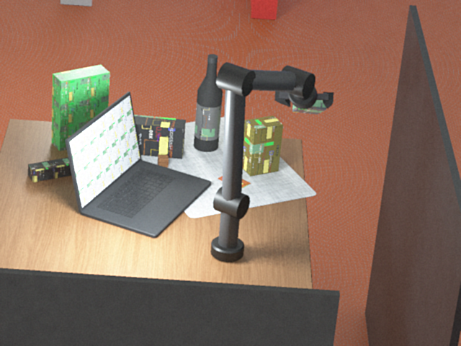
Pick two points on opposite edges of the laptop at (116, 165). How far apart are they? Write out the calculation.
Physical span ≈ 35.9 cm
Endpoints: (82, 127), (170, 224)
Span in the image = √((170 - 82)² + (224 - 127)²) = 131 px
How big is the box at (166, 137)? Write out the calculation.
Physical span ≈ 13.7 cm
Endpoints: (138, 135), (184, 139)
Span in the image = √((184 - 138)² + (139 - 135)²) = 46 px
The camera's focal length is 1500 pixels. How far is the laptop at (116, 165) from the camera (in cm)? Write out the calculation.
Distance = focal length × physical span / span in the image = 1500 × 35.9 / 131 = 411.1 cm
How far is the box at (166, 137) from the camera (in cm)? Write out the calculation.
Distance = focal length × physical span / span in the image = 1500 × 13.7 / 46 = 446.7 cm
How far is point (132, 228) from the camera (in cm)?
409.6
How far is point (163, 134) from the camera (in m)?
4.442
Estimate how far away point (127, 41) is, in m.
6.710
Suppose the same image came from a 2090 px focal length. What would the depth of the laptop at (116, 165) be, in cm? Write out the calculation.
Distance = focal length × physical span / span in the image = 2090 × 35.9 / 131 = 572.8 cm
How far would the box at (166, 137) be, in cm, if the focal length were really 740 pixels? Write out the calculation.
Distance = focal length × physical span / span in the image = 740 × 13.7 / 46 = 220.4 cm
